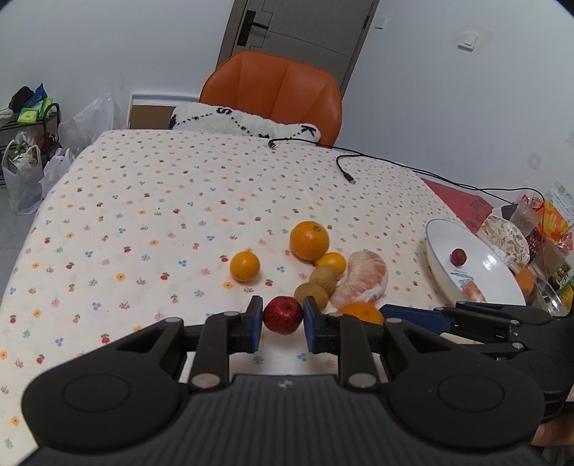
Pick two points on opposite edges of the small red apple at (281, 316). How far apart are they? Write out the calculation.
Real size ≈ 2.1 cm
Opposite edges: (277, 332), (288, 296)
Size in the image = √((288 - 277)² + (332 - 296)²) = 38 px
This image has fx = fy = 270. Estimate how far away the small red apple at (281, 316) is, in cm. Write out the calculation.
Distance from the camera = focal length · real size / size in the image = 270 · 2.1 / 38 = 14.9 cm
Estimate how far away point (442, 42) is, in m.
0.866
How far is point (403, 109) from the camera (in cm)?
119.1
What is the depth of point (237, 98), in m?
0.811
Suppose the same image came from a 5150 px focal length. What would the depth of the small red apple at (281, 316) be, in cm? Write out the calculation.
Distance from the camera = focal length · real size / size in the image = 5150 · 2.1 / 38 = 284.6 cm
